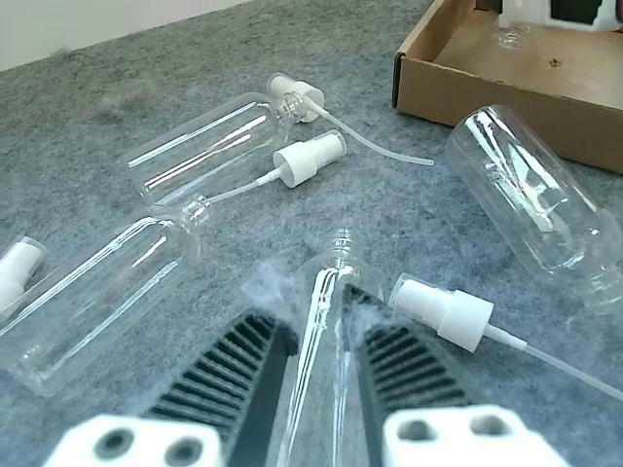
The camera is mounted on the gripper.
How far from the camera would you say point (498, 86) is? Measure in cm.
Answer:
Point (498, 86) sits about 24.1 cm away.
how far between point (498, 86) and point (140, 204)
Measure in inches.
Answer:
~8.6 in
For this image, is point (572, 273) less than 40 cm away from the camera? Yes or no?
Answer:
yes
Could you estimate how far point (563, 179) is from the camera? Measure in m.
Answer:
Depth: 0.205 m.
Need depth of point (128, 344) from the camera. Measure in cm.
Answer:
Close to 21.1 cm.
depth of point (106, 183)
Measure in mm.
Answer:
Its depth is about 282 mm.
